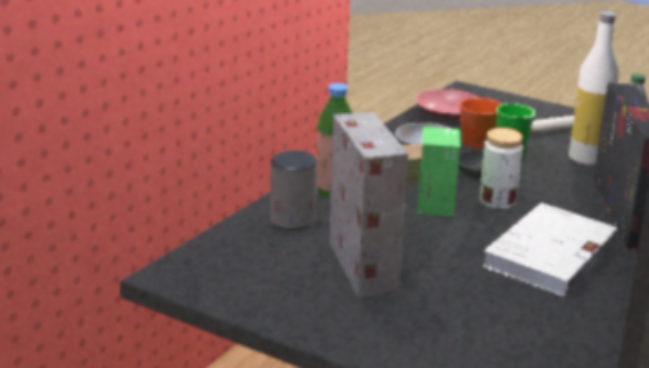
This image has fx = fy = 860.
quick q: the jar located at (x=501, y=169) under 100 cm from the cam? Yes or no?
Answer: No.
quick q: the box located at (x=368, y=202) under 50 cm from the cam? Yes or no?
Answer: No.
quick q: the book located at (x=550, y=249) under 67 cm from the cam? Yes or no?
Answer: No.
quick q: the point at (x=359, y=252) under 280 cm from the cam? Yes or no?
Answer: Yes.
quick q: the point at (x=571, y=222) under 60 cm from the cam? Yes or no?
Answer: No.
